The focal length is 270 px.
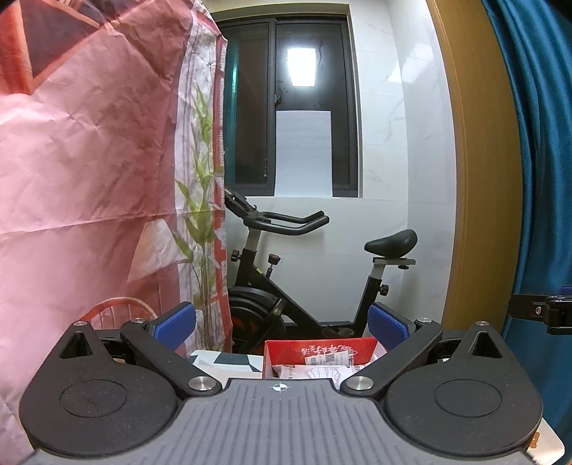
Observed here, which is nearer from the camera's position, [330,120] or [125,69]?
[125,69]

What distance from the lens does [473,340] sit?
2.64 inches

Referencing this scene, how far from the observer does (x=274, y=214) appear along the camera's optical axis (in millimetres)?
1353

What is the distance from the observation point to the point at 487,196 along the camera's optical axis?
2.336ft

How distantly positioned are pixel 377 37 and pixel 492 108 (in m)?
0.919

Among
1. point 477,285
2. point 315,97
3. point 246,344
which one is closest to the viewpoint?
point 477,285

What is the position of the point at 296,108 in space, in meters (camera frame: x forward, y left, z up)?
(1.452, -0.091, 0.790)

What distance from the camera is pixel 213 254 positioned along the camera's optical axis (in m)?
0.942

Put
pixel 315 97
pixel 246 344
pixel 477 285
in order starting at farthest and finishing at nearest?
pixel 315 97 → pixel 246 344 → pixel 477 285

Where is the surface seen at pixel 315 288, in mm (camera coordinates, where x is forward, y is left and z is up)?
(1430, -188, -256)

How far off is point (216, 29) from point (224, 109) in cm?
77.4

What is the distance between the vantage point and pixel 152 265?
0.553 meters

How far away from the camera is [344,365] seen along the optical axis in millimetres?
644

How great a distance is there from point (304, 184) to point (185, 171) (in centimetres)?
90.7

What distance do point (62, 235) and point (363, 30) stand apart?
1737 millimetres

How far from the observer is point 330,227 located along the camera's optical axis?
1389 mm

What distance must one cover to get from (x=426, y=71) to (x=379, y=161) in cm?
55.2

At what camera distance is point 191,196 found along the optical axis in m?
0.747

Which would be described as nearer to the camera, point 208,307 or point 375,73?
point 208,307

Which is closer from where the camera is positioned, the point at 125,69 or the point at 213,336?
the point at 125,69

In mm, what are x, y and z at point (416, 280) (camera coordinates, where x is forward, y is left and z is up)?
(1184, -665, -197)

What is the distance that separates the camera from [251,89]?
1479 millimetres

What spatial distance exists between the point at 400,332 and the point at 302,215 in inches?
51.85
